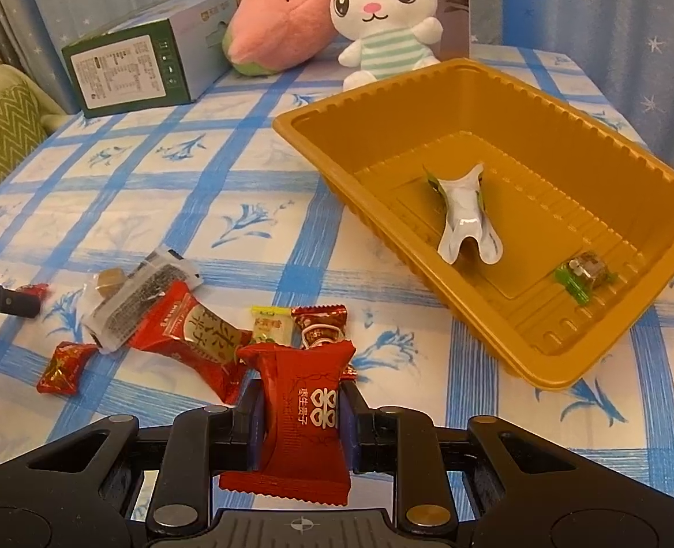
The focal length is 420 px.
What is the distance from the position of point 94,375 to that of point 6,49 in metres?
1.511

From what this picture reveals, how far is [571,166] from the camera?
0.999 ft

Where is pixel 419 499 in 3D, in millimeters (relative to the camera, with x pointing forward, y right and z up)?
(61, 14, -36)

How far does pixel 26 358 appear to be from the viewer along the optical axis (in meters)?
0.261

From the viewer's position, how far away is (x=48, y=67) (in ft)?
3.546

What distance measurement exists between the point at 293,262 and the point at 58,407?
19.2cm

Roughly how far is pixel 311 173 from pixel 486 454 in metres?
0.326

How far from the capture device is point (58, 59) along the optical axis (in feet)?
3.512

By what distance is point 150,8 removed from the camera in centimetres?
56.6

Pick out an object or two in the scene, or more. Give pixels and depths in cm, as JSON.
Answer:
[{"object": "dark red packet", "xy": [305, 407], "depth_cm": 12.8}, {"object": "small red candy", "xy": [63, 367], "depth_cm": 23.5}, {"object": "green box", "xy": [141, 63], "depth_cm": 48.5}, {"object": "white wrapper", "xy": [464, 211], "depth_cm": 27.8}, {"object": "brown-red candy", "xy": [319, 326], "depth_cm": 24.2}, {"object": "yellow sweet", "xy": [270, 323], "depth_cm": 25.0}]

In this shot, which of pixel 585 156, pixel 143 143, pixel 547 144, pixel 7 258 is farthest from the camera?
pixel 143 143

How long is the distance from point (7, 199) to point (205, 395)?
42.8 centimetres

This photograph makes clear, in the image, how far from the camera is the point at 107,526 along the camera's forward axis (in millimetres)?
47

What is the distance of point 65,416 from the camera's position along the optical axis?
22.7 centimetres

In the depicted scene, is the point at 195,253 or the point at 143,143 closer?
the point at 195,253

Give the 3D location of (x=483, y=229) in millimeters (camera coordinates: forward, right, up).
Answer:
(260, 92, 28)

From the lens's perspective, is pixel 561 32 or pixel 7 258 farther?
pixel 561 32

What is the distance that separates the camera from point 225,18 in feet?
1.865
